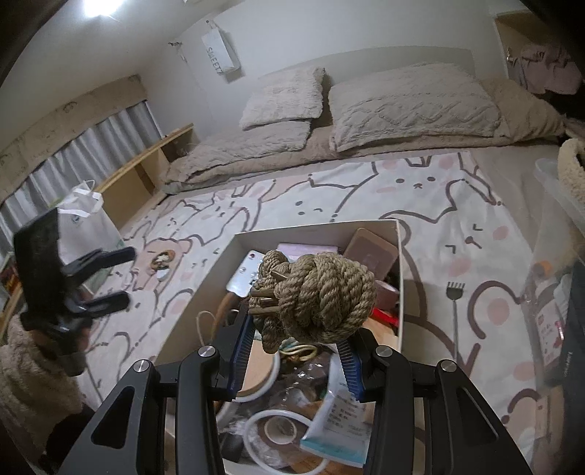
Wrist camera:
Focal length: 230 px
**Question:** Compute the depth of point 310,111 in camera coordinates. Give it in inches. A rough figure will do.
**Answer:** 32 in.

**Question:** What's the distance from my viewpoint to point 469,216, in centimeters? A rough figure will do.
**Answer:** 35 cm.

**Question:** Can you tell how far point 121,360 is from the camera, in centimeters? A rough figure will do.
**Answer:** 37 cm.

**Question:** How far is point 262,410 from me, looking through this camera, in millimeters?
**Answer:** 165 mm.

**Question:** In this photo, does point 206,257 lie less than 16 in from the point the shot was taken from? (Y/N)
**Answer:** N.

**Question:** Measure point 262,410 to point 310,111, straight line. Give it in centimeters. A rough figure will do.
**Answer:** 97 cm.

